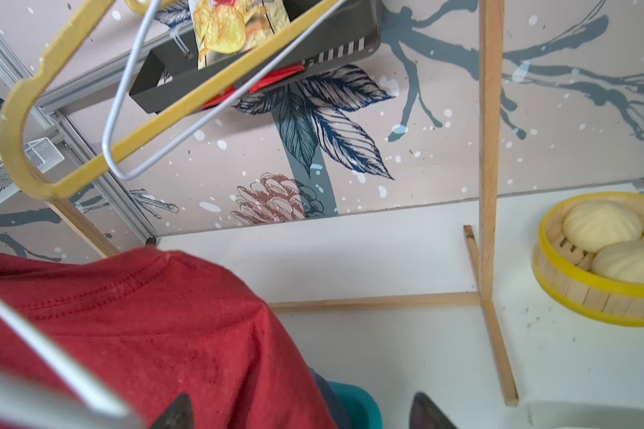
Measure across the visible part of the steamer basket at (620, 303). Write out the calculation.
True size ≈ 17.1 cm
Edge pixels: (619, 324), (641, 194)
Size in the image = √((641 - 619)² + (324 - 194)²) = 132 px
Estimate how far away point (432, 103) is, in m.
0.555
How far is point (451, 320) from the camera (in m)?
0.440
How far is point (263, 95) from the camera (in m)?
0.626
